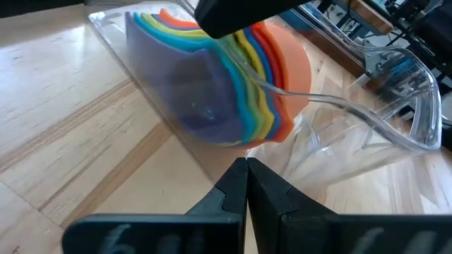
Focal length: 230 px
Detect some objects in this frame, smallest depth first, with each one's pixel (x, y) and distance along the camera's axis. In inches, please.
- clear plastic container: [289, 91]; 5.5 in
- purple plastic sheet: [195, 87]; 6.3 in

